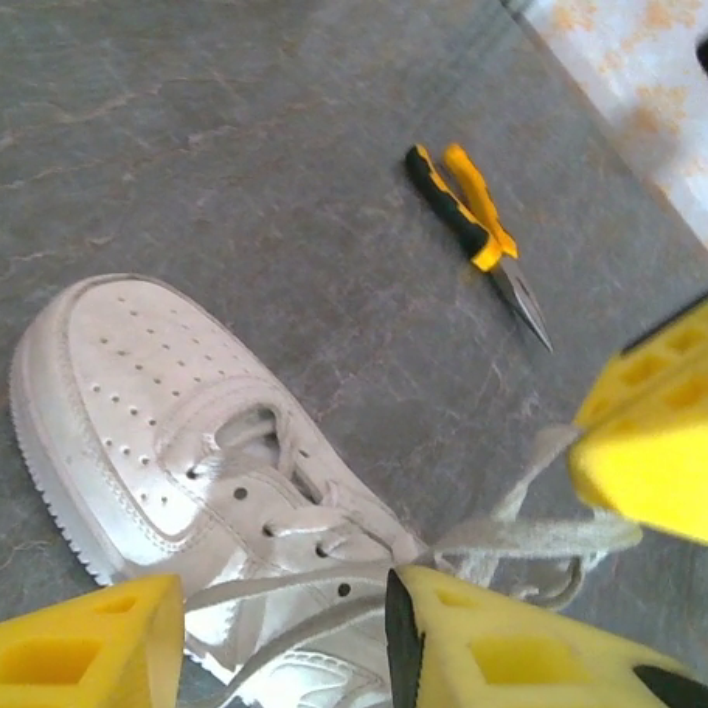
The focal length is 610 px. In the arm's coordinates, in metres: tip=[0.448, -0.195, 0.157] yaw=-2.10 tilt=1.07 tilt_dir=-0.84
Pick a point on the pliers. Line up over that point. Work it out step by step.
Pliers: at (488, 244)
Going straight down, the gripper lands at: (87, 669)
Offset right in the picture ~ 0.207 m
Offset up in the picture ~ 0.252 m
Picture right, in the arm's axes = (cos(yaw), sin(yaw)) = (cos(-2.10), sin(-2.10)) = (-0.505, -0.863)
Picture up, in the arm's axes = (-sin(yaw), cos(yaw)) = (0.863, -0.505)
Move = offset right * picture right + offset up * picture up = 0.207 * (-0.505, -0.863) + 0.252 * (0.863, -0.505) = (0.113, -0.306) m
Target = tip + move = (0.448, -0.195) + (0.113, -0.306) = (0.561, -0.501) m
Distance to move = sqrt(0.113**2 + (-0.306)**2) = 0.326 m
Lined up before moving (within 0.02 m)? 0.326 >= 0.02, so no
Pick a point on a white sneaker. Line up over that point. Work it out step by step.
White sneaker: at (177, 461)
Going straight down, the gripper lands at: (87, 669)
Offset right in the picture ~ 0.003 m
Offset up in the picture ~ 0.049 m
Picture right, in the arm's axes = (cos(yaw), sin(yaw)) = (cos(-2.10), sin(-2.10)) = (-0.505, -0.863)
Picture up, in the arm's axes = (-sin(yaw), cos(yaw)) = (0.863, -0.505)
Move = offset right * picture right + offset up * picture up = 0.003 * (-0.505, -0.863) + 0.049 * (0.863, -0.505) = (0.041, -0.027) m
Target = tip + move = (0.448, -0.195) + (0.041, -0.027) = (0.489, -0.222) m
Distance to move = sqrt(0.041**2 + (-0.027)**2) = 0.049 m
Lined up before moving (within 0.02 m)? 0.049 >= 0.02, so no
